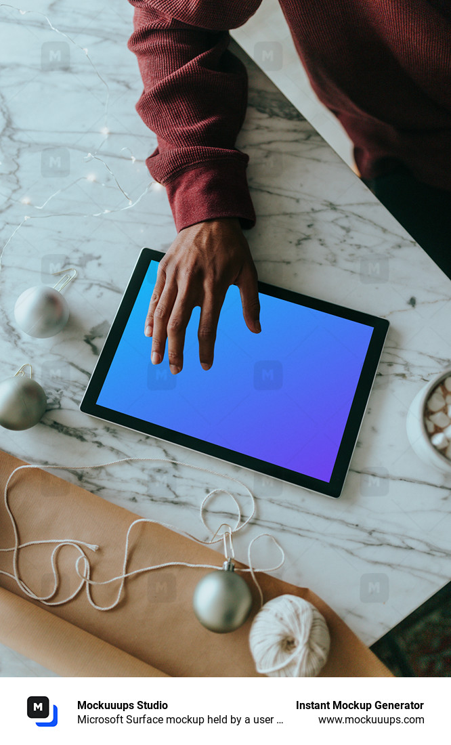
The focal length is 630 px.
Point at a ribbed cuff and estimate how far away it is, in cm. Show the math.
Pixel: (211, 194)
Endpoints: (168, 198), (248, 191)
Size in pixels = √((248 - 168)² + (198 - 191)²) = 80 px
Real size ≈ 8.9 cm
Depth = focal length · real size / size in pixels = 630 · 8.9 / 80 = 70.1 cm
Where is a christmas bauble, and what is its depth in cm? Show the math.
Pixel: (222, 600)
Endpoints: (219, 633), (226, 561)
Size in pixels = √((226 - 219)² + (633 - 561)²) = 72 px
Real size ≈ 7.0 cm
Depth = focal length · real size / size in pixels = 630 · 7.0 / 72 = 61.2 cm
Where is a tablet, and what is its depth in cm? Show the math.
Pixel: (248, 382)
Endpoints: (97, 362), (366, 397)
Size in pixels = √((366 - 97)² + (397 - 362)²) = 271 px
Real size ≈ 30.0 cm
Depth = focal length · real size / size in pixels = 630 · 30.0 / 271 = 69.7 cm
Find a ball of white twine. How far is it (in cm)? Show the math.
Pixel: (289, 639)
Endpoints: (279, 597), (298, 676)
Size in pixels = √((298 - 279)² + (676 - 597)²) = 81 px
Real size ≈ 7.9 cm
Depth = focal length · real size / size in pixels = 630 · 7.9 / 81 = 61.4 cm
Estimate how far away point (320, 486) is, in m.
0.68
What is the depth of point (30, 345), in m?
0.73
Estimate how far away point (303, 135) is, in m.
0.75
